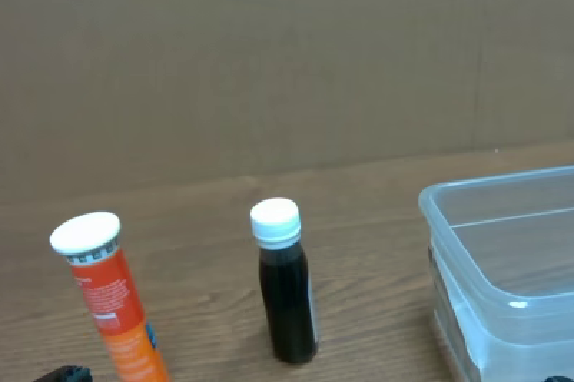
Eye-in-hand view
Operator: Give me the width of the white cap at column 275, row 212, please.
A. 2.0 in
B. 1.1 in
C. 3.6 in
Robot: B
